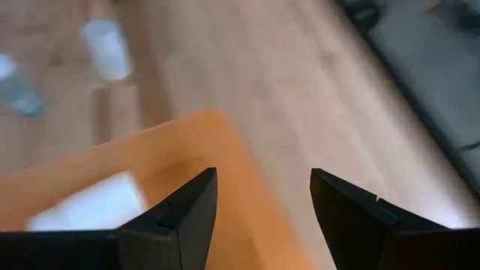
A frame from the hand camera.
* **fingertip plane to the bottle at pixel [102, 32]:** 0.161 metres
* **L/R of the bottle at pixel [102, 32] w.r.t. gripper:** left
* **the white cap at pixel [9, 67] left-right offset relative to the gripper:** 0.209 metres left
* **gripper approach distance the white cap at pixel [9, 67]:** 0.115 metres
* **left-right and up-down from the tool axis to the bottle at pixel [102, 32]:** 0.150 metres left / 0.067 metres up
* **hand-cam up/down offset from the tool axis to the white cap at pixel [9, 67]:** 0.038 metres up
